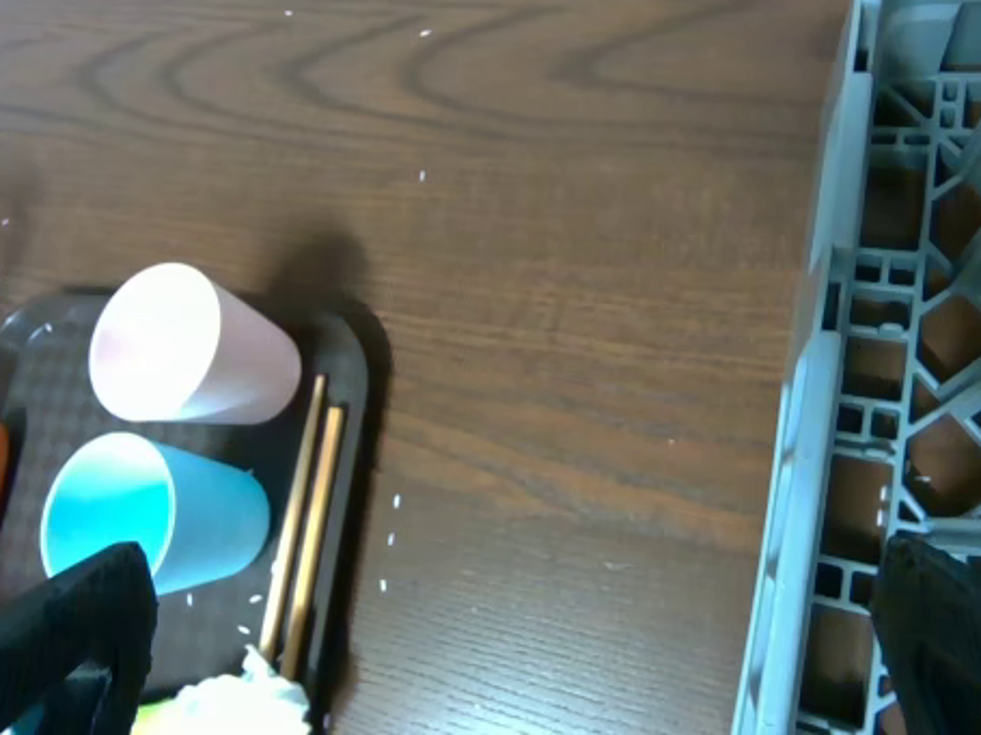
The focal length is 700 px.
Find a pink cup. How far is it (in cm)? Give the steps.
Location: (192, 358)
Edges: (193, 420), (197, 269)
Span in the image = sqrt((197 - 193)^2 + (420 - 269)^2) = 151 px
Real span ≈ 7.2 cm
Depth = focal length * real span / span in the image = 700 * 7.2 / 151 = 33.4 cm
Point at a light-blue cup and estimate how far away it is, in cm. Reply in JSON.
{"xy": [145, 494], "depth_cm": 35.3}
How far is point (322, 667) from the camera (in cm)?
34.5
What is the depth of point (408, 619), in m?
0.347
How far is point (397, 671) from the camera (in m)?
0.342
